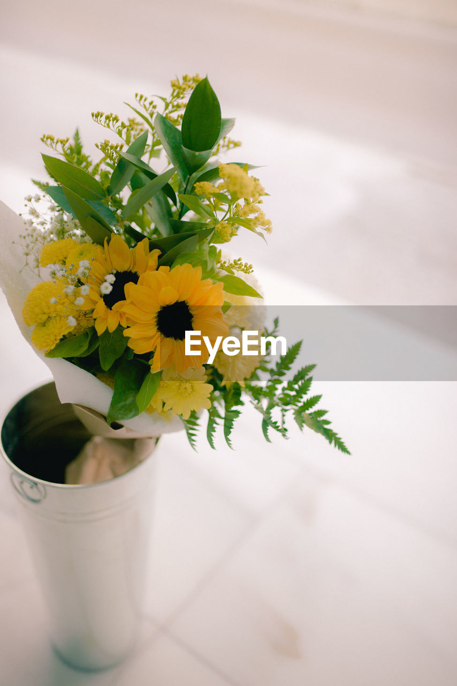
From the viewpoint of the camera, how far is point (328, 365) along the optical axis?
179 cm

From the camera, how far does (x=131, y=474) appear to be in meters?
0.76

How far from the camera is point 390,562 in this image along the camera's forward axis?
1.19 m

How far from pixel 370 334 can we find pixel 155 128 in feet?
5.02

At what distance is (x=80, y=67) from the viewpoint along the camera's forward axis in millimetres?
4789

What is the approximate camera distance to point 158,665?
3.22 ft

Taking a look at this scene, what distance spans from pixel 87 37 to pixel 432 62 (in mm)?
3393

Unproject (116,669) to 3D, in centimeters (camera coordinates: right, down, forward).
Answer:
(-21, 61, 98)

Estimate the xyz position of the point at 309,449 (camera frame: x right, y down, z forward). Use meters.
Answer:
(0.23, 0.30, 1.48)

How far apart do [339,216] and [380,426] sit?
163 cm

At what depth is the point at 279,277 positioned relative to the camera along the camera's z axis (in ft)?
7.32

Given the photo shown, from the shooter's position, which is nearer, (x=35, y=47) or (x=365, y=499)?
(x=365, y=499)

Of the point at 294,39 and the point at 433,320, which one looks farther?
the point at 294,39

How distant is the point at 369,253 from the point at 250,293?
2.14 m

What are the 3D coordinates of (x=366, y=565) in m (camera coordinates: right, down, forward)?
(0.31, 0.51, 1.18)

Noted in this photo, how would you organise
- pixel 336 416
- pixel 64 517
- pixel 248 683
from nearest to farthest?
pixel 64 517, pixel 248 683, pixel 336 416

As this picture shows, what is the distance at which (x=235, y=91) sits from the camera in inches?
163

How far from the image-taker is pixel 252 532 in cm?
124

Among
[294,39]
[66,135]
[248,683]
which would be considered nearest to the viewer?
[248,683]

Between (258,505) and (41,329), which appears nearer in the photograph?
(41,329)

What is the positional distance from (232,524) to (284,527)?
127 mm

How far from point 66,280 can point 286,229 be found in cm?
228

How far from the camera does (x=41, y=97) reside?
4.20 metres
